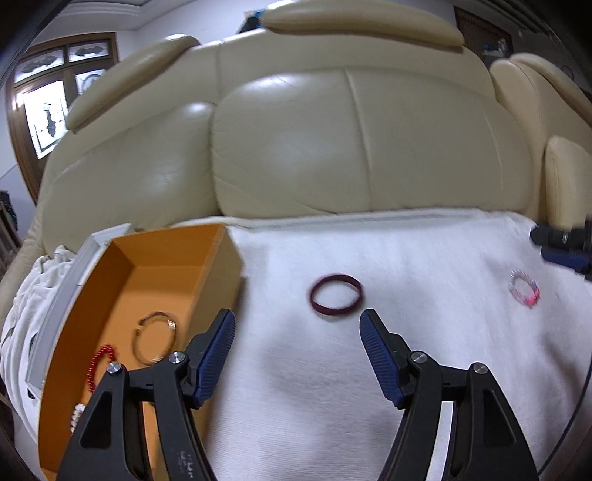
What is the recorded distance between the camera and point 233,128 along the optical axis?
0.33 meters

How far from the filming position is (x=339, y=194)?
0.31m

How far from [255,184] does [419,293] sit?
0.27m

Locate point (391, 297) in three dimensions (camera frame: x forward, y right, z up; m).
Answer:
(0.205, 0.093, -0.042)

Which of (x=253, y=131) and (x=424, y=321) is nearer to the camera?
(x=424, y=321)

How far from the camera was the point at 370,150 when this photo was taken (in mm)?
282

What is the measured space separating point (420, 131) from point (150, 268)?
446 millimetres

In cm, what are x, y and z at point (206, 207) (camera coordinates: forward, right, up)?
(37.8, -15.9, 8.4)

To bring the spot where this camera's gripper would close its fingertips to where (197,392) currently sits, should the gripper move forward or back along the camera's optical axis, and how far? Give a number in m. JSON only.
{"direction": "back", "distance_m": 0.068}

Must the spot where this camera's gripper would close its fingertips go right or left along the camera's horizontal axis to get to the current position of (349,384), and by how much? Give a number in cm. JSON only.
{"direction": "right", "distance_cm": 4.1}

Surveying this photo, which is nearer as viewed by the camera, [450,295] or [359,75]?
[450,295]

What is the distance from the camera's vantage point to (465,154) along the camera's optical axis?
269mm

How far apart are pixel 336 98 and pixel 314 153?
0.331 feet

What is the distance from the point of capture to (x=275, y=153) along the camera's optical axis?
313 mm

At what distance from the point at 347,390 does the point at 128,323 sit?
0.26 meters

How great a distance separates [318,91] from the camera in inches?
11.36

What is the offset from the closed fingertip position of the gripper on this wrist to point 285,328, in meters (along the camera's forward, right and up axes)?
(0.067, -0.009, -0.032)

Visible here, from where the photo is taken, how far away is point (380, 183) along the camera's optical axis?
0.961 feet

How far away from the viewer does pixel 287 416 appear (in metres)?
0.14

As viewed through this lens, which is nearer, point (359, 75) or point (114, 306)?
point (114, 306)

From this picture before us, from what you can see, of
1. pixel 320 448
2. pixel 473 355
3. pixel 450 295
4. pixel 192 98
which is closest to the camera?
pixel 320 448

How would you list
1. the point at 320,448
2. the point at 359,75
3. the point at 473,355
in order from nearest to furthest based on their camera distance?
the point at 320,448 < the point at 473,355 < the point at 359,75

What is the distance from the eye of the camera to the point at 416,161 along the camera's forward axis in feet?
0.92

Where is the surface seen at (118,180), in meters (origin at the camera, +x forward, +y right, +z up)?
(0.342, -0.362, 0.151)

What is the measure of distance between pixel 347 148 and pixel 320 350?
257mm

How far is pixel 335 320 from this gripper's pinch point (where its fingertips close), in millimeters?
79

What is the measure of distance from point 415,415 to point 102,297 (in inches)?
13.58
